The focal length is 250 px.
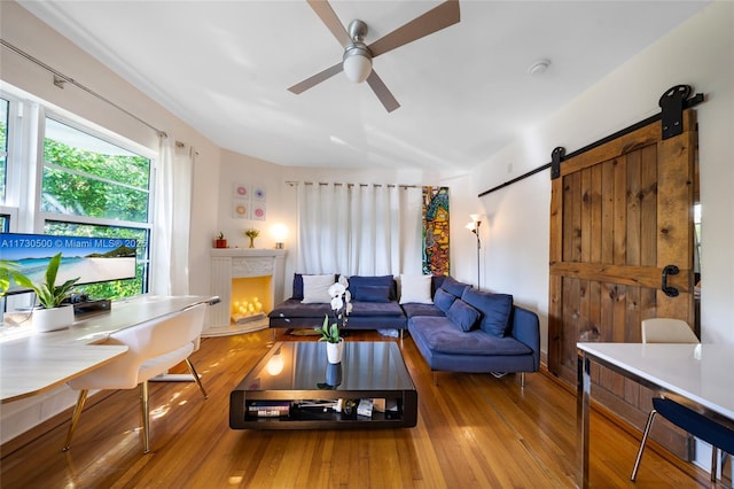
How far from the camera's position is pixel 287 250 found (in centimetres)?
422

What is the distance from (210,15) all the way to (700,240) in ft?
10.3

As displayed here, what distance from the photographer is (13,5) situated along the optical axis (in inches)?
60.1

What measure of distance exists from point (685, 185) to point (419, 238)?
3.00 metres

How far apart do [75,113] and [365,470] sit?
10.2 ft

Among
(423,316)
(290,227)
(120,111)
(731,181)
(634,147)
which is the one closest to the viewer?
(731,181)

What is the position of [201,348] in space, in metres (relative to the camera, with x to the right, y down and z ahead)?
(-1.93, 1.21, 2.93)

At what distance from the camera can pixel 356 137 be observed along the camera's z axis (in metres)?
3.12

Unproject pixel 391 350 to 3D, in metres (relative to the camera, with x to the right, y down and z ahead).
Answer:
(0.22, 0.93, 2.19)

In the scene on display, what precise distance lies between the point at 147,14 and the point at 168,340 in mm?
2009

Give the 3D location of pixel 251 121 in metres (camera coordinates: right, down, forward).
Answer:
(-1.29, -1.38, 2.81)

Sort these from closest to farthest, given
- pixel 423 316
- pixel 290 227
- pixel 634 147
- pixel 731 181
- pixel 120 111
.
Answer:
1. pixel 731 181
2. pixel 634 147
3. pixel 120 111
4. pixel 423 316
5. pixel 290 227

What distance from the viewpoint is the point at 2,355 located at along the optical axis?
3.56 ft

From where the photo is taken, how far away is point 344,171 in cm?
434

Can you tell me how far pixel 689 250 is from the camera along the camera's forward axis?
1438 millimetres

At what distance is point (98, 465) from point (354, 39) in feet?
9.21

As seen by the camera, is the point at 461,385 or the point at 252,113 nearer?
the point at 461,385

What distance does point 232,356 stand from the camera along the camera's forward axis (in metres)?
2.72

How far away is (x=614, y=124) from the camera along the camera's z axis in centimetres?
190

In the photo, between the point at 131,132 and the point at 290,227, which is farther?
the point at 290,227

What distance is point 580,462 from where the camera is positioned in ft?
4.09

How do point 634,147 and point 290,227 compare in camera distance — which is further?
point 290,227

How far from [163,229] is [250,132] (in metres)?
1.48
